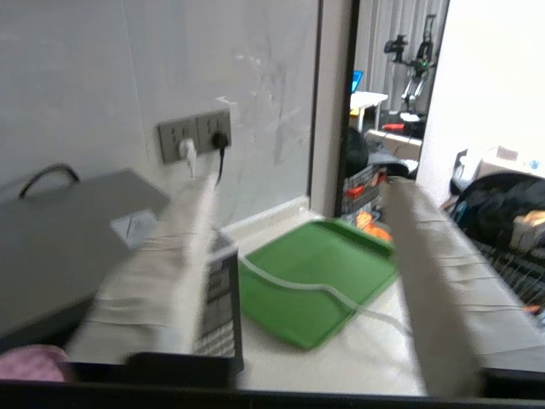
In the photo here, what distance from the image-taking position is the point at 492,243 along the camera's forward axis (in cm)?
112.9

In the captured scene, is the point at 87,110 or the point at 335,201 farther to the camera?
the point at 335,201

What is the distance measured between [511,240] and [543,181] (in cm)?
27.5

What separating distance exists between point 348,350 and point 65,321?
493mm

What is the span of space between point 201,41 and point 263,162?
1.127 ft

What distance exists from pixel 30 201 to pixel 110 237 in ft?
0.640

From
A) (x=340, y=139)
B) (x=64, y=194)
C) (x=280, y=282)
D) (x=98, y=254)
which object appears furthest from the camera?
(x=340, y=139)

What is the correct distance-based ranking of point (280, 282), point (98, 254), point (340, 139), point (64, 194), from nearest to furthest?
1. point (98, 254)
2. point (64, 194)
3. point (280, 282)
4. point (340, 139)

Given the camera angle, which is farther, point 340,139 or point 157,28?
point 340,139

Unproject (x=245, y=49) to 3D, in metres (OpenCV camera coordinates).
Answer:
(-0.062, -0.351, 0.826)

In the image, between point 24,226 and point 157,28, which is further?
point 157,28

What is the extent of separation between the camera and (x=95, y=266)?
424mm

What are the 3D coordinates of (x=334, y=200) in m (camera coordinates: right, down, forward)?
(0.212, -0.015, 1.265)

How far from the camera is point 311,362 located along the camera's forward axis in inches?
25.73

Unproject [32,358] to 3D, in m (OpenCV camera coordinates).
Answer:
(-0.228, 0.146, 0.340)

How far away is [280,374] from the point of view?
2.066ft

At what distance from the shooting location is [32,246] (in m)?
0.460

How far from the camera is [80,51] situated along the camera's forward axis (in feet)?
2.032

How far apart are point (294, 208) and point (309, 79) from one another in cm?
36.7

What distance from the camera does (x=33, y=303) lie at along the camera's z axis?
0.373 metres

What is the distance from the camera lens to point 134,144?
0.732 metres

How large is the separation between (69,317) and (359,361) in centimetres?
49.4

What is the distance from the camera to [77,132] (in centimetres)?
65.9
